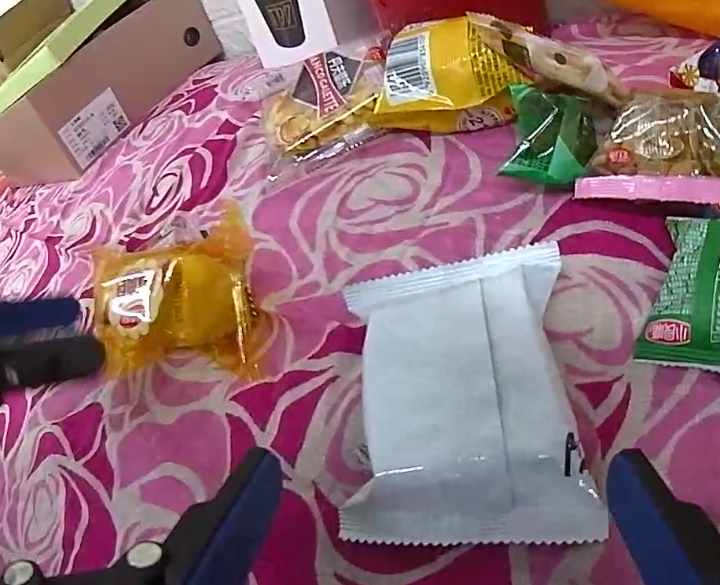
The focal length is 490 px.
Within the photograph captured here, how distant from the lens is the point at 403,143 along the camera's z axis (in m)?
0.26

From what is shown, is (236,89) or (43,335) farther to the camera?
(236,89)

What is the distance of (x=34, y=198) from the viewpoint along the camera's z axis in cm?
49.4

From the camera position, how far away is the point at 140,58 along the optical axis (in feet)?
1.54

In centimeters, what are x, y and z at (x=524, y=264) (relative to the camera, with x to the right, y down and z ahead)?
(5.5, -1.0, 15.6)

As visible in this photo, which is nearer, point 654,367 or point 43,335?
point 654,367

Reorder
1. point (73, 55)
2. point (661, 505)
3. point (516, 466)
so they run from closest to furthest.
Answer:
point (661, 505)
point (516, 466)
point (73, 55)

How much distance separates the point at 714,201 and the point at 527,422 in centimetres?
11.0

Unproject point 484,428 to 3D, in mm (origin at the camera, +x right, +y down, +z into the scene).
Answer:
(33, 36, 123)

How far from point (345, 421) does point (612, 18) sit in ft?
1.11

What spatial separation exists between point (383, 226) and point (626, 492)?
16.0cm

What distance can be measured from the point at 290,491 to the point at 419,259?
106 millimetres

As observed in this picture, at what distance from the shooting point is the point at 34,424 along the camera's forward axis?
9.41 inches

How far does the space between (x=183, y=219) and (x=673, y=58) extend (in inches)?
12.48

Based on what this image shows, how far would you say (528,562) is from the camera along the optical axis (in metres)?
0.12

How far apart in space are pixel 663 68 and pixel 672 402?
0.21 m

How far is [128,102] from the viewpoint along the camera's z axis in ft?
1.56

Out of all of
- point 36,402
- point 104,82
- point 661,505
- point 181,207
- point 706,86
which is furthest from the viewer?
point 104,82

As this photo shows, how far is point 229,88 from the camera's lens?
0.42 meters

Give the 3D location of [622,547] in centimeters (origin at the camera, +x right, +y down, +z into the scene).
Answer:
(7.3, 7.3, 10.9)

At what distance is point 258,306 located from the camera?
8.64 inches

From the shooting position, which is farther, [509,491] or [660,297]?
[660,297]

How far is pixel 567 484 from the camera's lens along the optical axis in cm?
11.4
